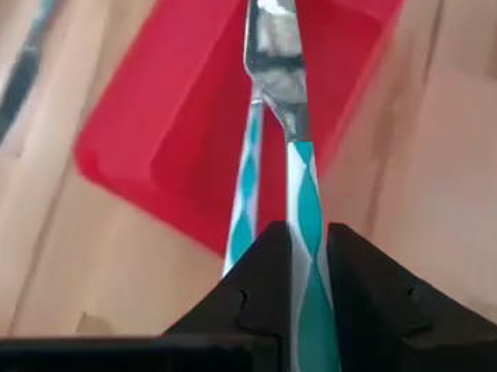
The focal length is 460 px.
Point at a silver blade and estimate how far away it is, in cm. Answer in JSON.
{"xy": [273, 47], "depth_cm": 13.9}
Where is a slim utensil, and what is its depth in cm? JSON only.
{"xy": [27, 66], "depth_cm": 34.2}
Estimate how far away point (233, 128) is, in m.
0.299
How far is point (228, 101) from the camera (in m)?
0.303
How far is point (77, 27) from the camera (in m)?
0.341
